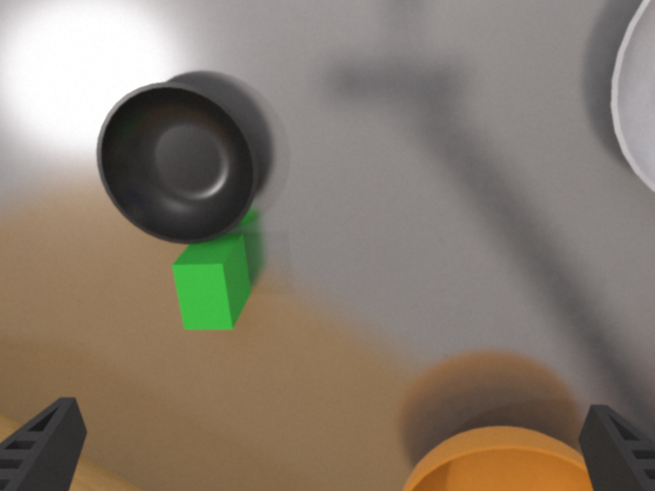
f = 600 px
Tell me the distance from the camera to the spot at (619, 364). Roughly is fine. 41 centimeters.
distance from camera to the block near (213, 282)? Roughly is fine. 36 centimeters.
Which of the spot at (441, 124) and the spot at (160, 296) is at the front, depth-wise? The spot at (441, 124).
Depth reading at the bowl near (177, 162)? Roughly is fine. 38 centimeters.
